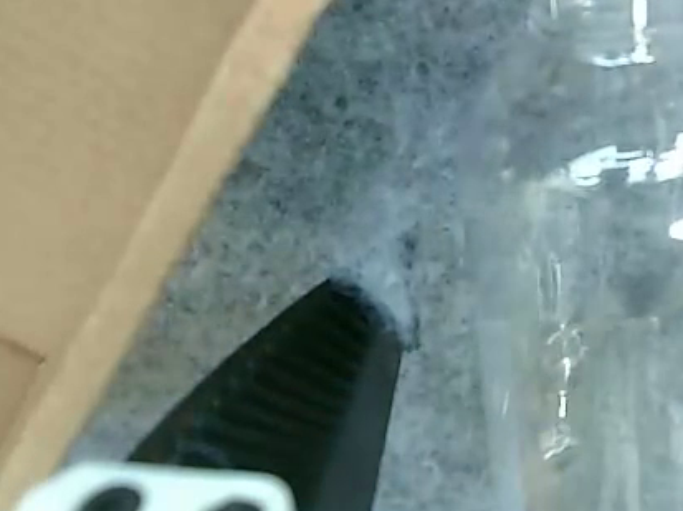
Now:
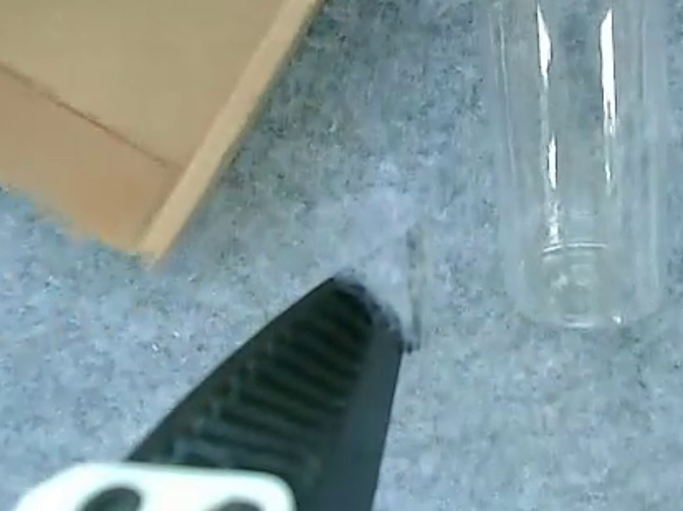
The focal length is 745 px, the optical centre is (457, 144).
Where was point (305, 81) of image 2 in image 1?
[215, 239]
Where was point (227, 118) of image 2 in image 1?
[63, 402]
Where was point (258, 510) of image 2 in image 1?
on the gripper
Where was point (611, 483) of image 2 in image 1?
out of view
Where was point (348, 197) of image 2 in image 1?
hidden
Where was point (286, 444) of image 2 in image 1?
on the gripper
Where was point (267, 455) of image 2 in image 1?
on the gripper
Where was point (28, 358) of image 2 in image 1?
out of view
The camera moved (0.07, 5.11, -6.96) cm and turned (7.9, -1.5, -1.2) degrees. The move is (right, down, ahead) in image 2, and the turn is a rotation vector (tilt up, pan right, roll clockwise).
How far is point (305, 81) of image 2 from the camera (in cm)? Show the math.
Match in image 1: (215, 239)
Lens distortion: small
With the camera's turn undone = (215, 239) rotated by (-7.9, 1.5, 1.2) degrees = (227, 340)
Disparity in y = 340 - 81 = 259 px
Pixels from centre = 340 - 144 = 196 px
Depth = (focal length * move down - pixels from centre * move ahead) / disparity = (745 * 5.11 - 196 * (-6.96)) / 259 = (3806.95 - (-1364.16)) / 259 = 5171.11 / 259 = 20.0 cm
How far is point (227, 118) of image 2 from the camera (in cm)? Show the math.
Match in image 1: (63, 402)
Lens distortion: small
With the camera's turn undone = (63, 402) rotated by (-7.9, 1.5, 1.2) degrees = (59, 510)
Disparity in y = 510 - 118 = 392 px
Pixels from centre = 510 - 144 = 366 px
Depth = (focal length * move down - pixels from centre * move ahead) / disparity = (745 * 5.11 - 366 * (-6.96)) / 392 = (3806.95 - (-2547.36)) / 392 = 6354.31 / 392 = 16.2 cm
